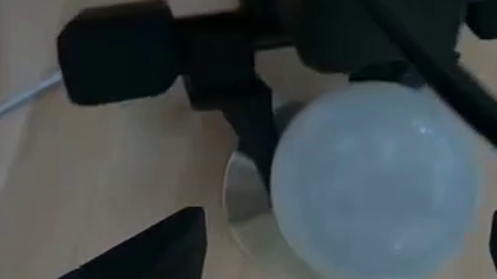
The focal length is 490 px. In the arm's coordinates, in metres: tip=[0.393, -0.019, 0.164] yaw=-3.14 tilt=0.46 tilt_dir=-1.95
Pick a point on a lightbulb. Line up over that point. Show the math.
Lightbulb: at (372, 199)
Going straight down, the gripper lands at: (317, 217)
Offset right in the picture ≈ 0.016 m
Offset up in the picture ≈ 0.005 m
Picture right, in the arm's axes = (cos(yaw), sin(yaw)) = (cos(-3.14), sin(-3.14)) = (-1.000, -0.002)
Picture up, in the arm's axes = (-sin(yaw), cos(yaw)) = (0.002, -1.000)
Move = offset right * picture right + offset up * picture up = 0.016 * (-1.000, -0.002) + 0.005 * (0.002, -1.000) = (-0.016, -0.005) m
Target = tip + move = (0.393, -0.019) + (-0.016, -0.005) = (0.377, -0.024) m
Distance to move = sqrt((-0.016)^2 + (-0.005)^2) = 0.017 m
Lined up to begin with (within 0.02 m)? 0.017 < 0.02, so yes
